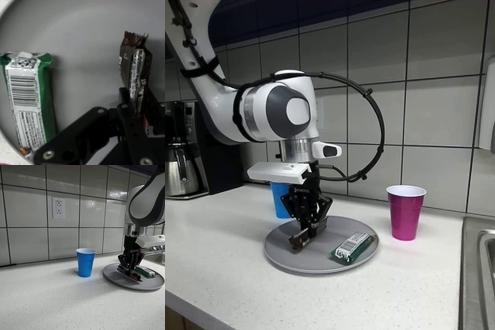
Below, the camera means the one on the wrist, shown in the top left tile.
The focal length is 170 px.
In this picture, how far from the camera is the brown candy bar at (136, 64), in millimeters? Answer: Approximately 128 mm.
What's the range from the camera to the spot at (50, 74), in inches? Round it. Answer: Approximately 7 in.
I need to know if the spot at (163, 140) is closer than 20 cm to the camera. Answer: Yes.
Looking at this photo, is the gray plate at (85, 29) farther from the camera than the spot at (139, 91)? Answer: Yes.
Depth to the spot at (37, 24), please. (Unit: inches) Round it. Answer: Approximately 7 in.
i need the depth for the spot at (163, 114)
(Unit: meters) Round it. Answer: Approximately 0.11 m.
